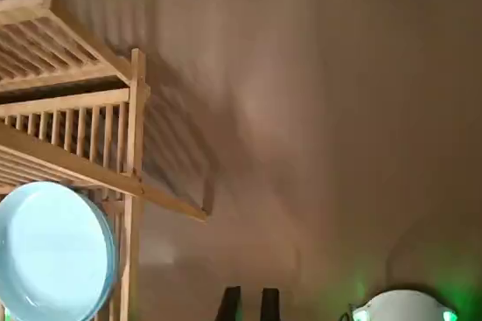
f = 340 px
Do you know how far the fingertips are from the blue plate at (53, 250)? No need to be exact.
0.40 m
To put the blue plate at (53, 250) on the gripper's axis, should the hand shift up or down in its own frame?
down
